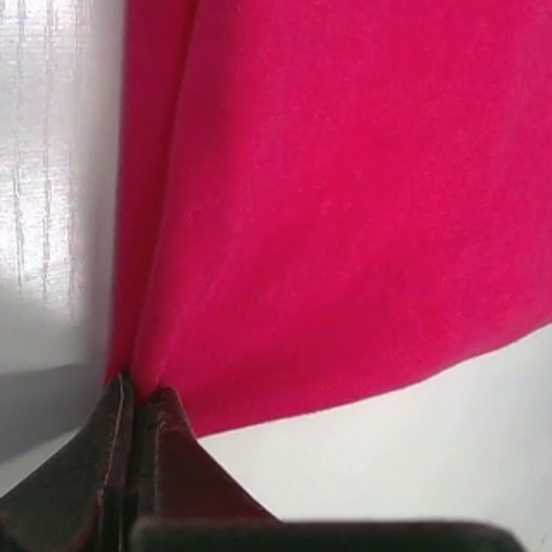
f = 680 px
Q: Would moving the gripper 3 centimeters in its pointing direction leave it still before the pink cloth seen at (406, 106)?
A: yes
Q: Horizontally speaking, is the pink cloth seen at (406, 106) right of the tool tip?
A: yes
